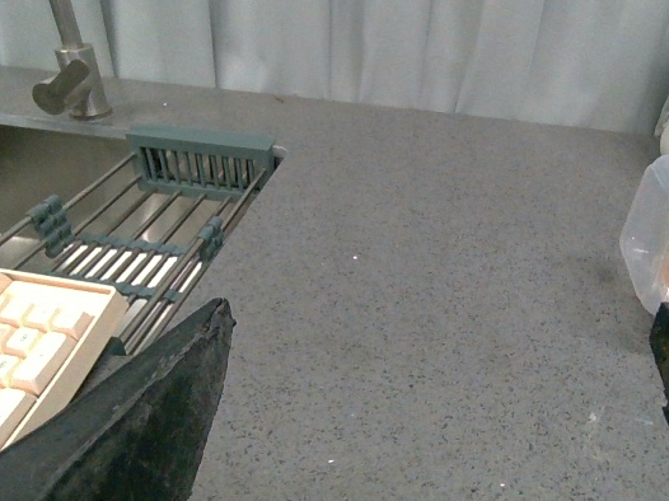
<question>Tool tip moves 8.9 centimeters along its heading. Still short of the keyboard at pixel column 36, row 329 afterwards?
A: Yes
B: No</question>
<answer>A</answer>
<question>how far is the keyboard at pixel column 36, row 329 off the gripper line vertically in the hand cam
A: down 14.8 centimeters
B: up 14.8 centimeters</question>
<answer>A</answer>
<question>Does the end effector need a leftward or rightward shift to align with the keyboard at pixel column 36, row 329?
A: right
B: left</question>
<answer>B</answer>
